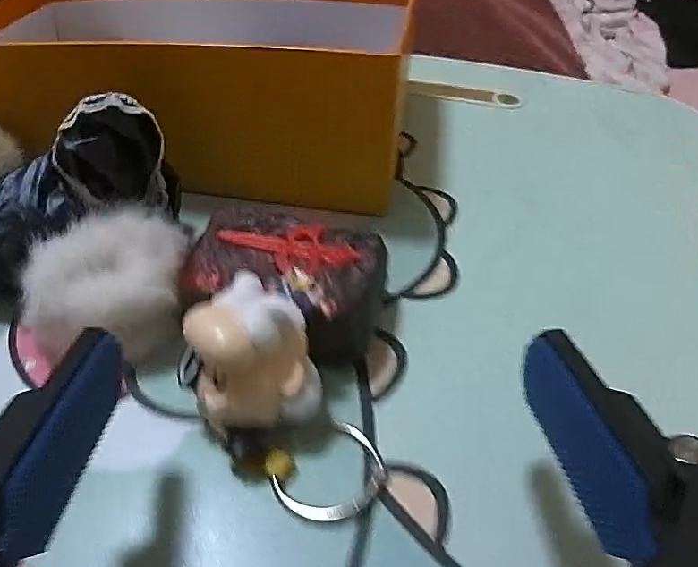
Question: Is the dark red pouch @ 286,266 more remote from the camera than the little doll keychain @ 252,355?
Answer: Yes.

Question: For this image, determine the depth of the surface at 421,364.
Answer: About 0.166 m.

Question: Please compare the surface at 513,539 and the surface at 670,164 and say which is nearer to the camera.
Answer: The surface at 513,539.

